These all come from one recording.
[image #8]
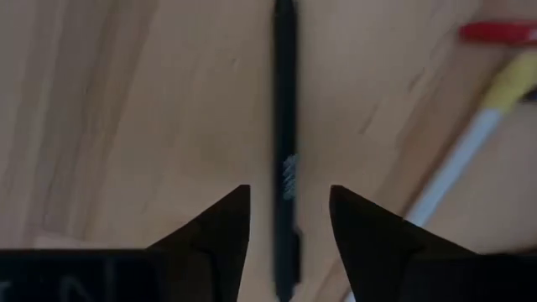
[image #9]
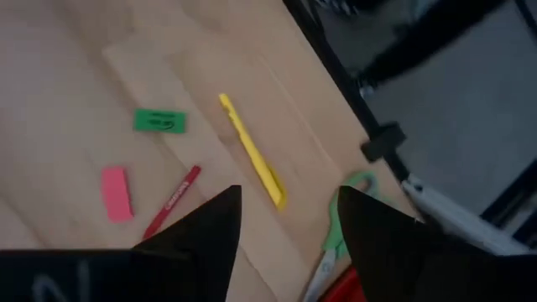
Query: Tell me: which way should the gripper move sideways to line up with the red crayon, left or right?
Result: left
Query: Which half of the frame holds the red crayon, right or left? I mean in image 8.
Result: right
